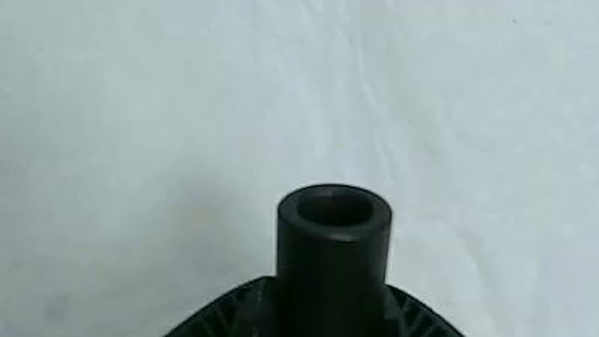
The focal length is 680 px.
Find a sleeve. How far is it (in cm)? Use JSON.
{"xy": [331, 275], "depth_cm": 11.3}
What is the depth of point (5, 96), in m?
0.187
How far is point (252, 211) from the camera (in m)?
0.177
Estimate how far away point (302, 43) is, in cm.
18.0
